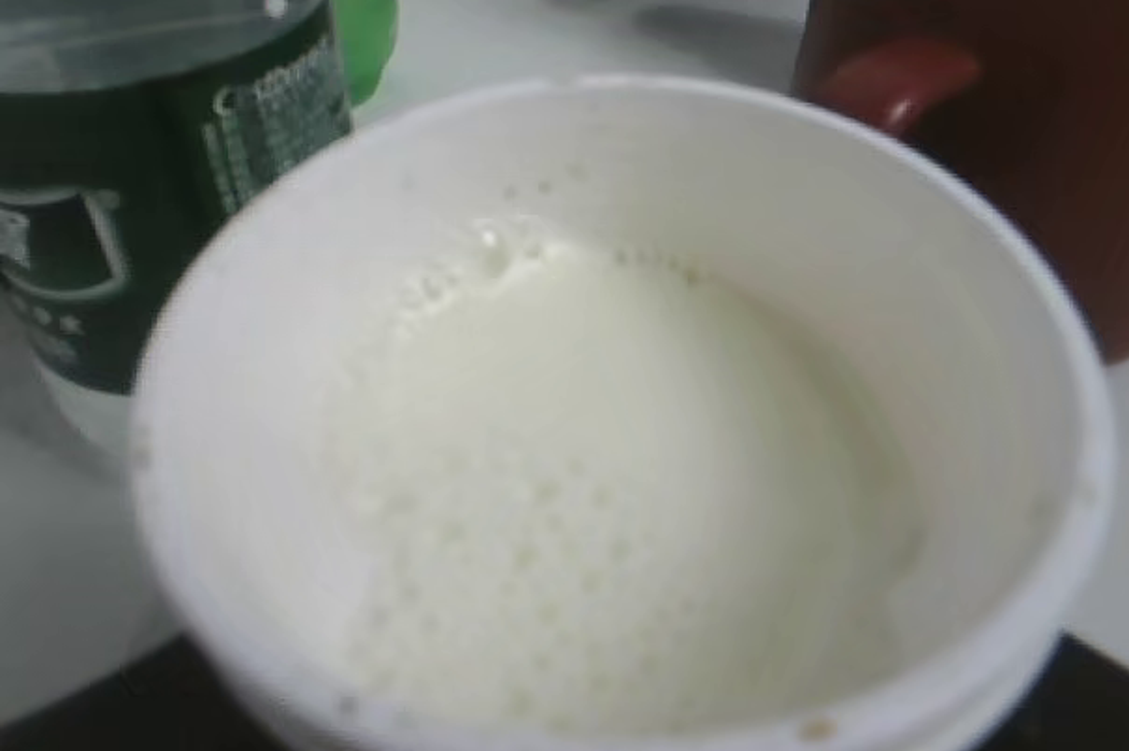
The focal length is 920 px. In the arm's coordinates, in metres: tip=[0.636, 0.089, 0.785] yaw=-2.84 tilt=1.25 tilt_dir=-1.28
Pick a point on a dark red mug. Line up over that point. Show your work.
Dark red mug: at (1002, 10)
Going straight down, the gripper lands at: (613, 639)
Offset right in the image: about 0.058 m
Offset up in the image: about 0.065 m
Image right, in the arm's axes = (cos(yaw), sin(yaw)) = (cos(-2.84), sin(-2.84)) = (-0.955, -0.297)
Image up, in the arm's axes = (-sin(yaw), cos(yaw)) = (0.297, -0.955)
Move = offset right * image right + offset up * image up = 0.058 * (-0.955, -0.297) + 0.065 * (0.297, -0.955) = (-0.036, -0.079) m
Target = tip + move = (0.636, 0.089) + (-0.036, -0.079) = (0.600, 0.010) m
Distance to move = sqrt((-0.036)^2 + (-0.079)^2) = 0.087 m
Lined up before moving (within 0.02 m)? 0.087 >= 0.02, so no
